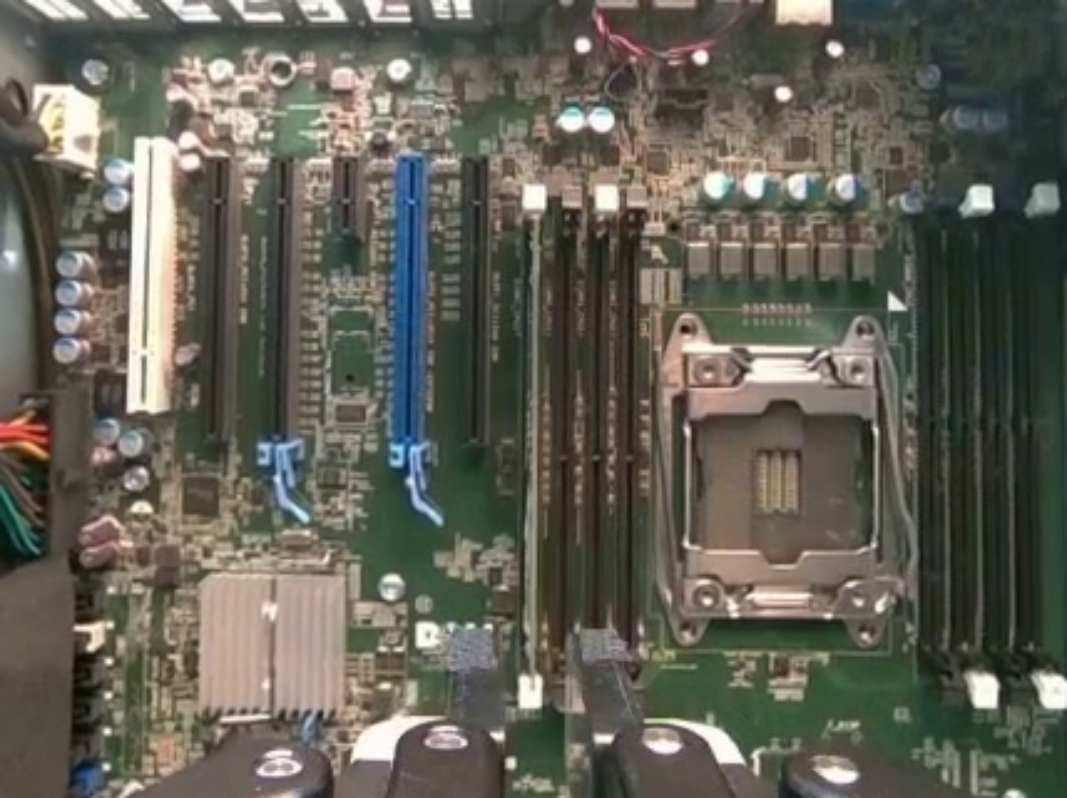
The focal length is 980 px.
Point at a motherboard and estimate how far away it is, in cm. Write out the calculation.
Position in the image: (526, 334)
Endpoints: (97, 424), (1057, 395)
Apparent span = sqrt((1057 - 97)^2 + (424 - 395)^2) = 960 px
True span: about 30.5 cm
Depth = focal length * true span / apparent span = 980 * 30.5 / 960 = 31.1 cm
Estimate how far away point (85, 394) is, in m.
0.31
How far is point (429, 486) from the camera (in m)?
0.31
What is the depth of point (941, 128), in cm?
31.5
